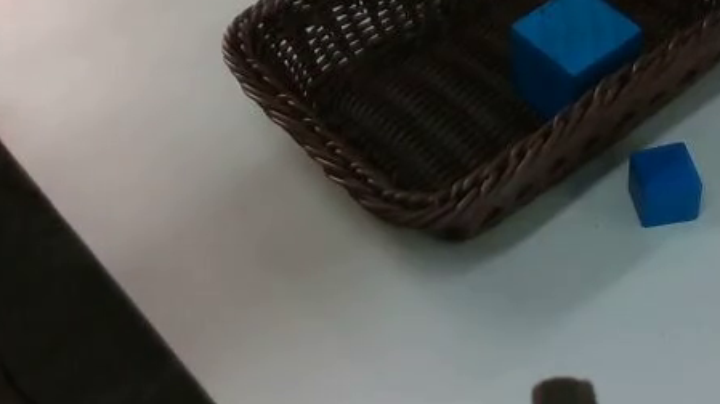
[request] To get the small blue block at pixel [666, 186] more centred, should the arm rotate the camera a bit left?
[reply] No.
[request] If the photo were read like a map with north at the top, which of the small blue cube at pixel [573, 40] or the small blue block at pixel [666, 186] would be further south?
[reply] The small blue block.
[request] Suppose you set the small blue block at pixel [666, 186] and the basket at pixel [377, 58] one over the other. Which one could be fully concealed beneath the other, the small blue block at pixel [666, 186] or the basket at pixel [377, 58]?
[reply] The small blue block.
[request] If you need the longer item, which of the small blue block at pixel [666, 186] or the basket at pixel [377, 58] should you not choose?
[reply] The small blue block.
[request] If you swept your eyes down from the top edge of the picture, which of the small blue cube at pixel [573, 40] or the small blue block at pixel [666, 186] would you come to first?
[reply] The small blue cube.
[request] With columns numbered from the left edge, is the column shift that would bring the small blue cube at pixel [573, 40] to the centre positive or negative?
[reply] Negative.
